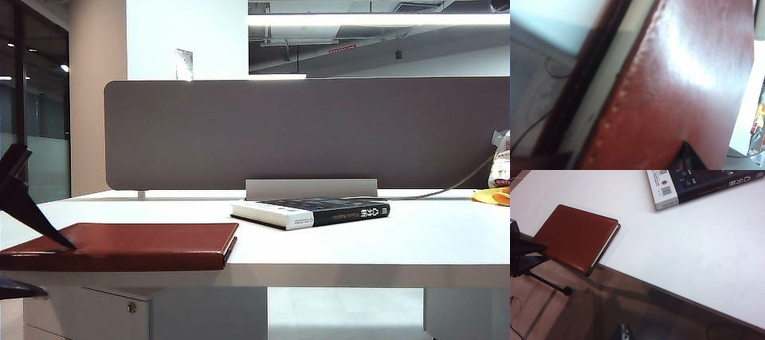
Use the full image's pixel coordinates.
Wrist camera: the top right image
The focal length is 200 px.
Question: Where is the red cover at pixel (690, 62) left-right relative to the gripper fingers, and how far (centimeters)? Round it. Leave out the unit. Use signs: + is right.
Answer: 2

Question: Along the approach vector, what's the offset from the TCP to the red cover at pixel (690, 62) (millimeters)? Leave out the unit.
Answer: 9

